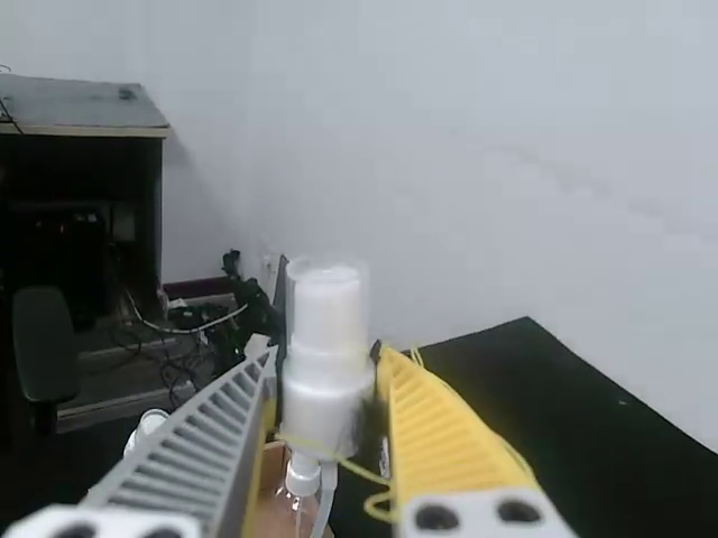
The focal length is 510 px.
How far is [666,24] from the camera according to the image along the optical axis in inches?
23.42

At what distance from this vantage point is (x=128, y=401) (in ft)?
5.00

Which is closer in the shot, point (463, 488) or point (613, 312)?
point (463, 488)

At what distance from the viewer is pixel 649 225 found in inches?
25.50

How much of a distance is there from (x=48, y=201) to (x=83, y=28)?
0.54m

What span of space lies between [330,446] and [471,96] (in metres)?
0.84

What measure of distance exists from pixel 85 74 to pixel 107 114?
0.15 meters

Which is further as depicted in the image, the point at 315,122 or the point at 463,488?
the point at 315,122

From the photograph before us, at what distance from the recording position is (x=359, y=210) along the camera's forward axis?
1194 mm

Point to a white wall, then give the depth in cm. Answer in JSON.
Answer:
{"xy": [505, 168], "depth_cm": 82.1}

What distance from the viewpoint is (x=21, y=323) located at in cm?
74.4

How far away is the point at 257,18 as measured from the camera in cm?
153.5

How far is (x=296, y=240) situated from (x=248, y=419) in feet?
4.61

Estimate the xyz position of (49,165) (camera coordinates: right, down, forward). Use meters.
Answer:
(-0.914, -0.299, 1.583)

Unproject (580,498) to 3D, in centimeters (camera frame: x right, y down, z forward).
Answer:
(23.8, 23.9, 51.8)

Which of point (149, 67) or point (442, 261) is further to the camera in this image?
point (149, 67)

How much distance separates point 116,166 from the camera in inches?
66.18

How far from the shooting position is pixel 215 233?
6.150 ft
